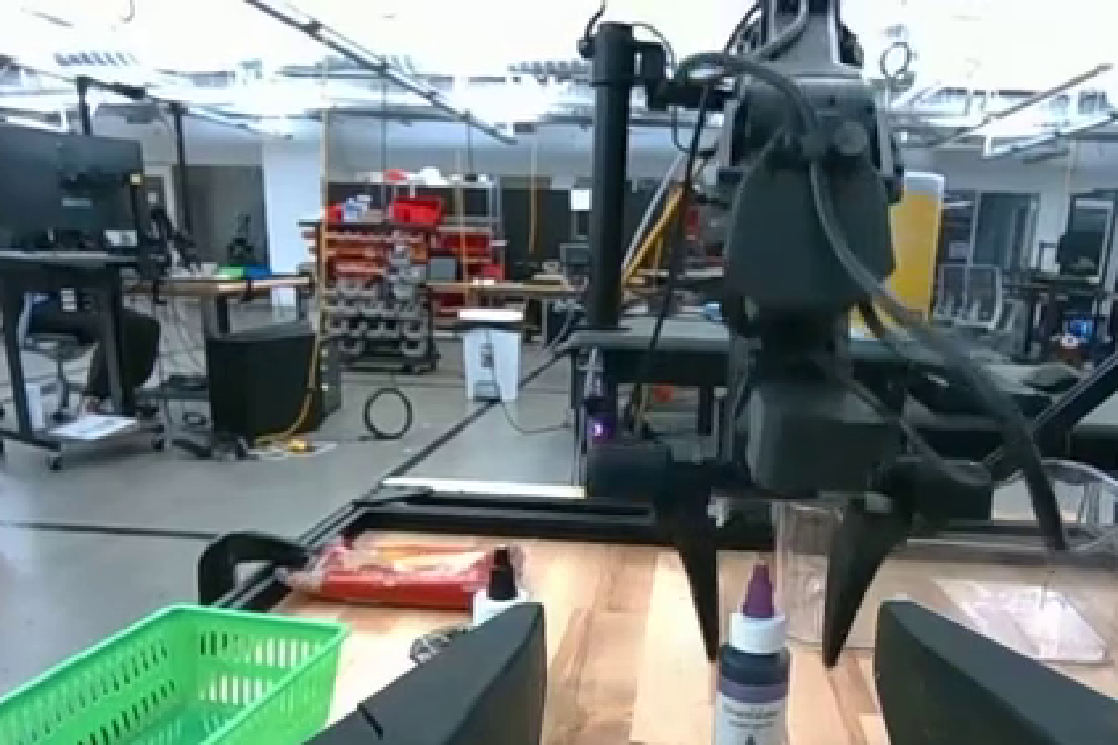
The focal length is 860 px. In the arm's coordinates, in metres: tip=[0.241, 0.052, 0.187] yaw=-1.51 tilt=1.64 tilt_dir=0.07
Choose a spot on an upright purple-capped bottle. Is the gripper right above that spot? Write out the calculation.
Upright purple-capped bottle: pixel (749, 701)
Where the gripper would land: below the picture
Gap right in the picture ≈ 0.040 m
Gap up in the picture ≈ 0.257 m
Picture right, in the arm's axes = (cos(yaw), sin(yaw)) = (cos(-1.51), sin(-1.51)) = (0.061, -0.998)
Picture up, in the arm's axes = (-sin(yaw), cos(yaw)) = (0.998, 0.061)
Move = gap right × picture right + gap up × picture up = 0.040 × (0.061, -0.998) + 0.257 × (0.998, 0.061) = (0.259, -0.024) m
Goal = tip + move = (0.241, 0.052) + (0.259, -0.024) = (0.500, 0.028) m
Distance to move = √(0.259² + (-0.024)²) = 0.260 m
Lined up (within 0.02 m)? 0.260 ≥ 0.02, so no
